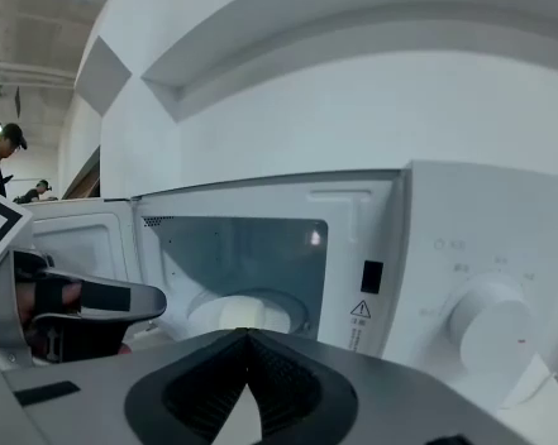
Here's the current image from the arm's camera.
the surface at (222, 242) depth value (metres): 0.453
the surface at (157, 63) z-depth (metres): 0.447
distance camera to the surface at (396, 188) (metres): 0.103
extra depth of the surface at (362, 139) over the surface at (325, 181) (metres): 0.246
